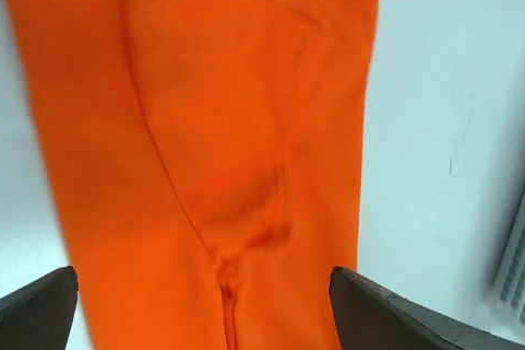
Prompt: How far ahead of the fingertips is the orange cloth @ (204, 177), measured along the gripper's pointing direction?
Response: 10.7 cm

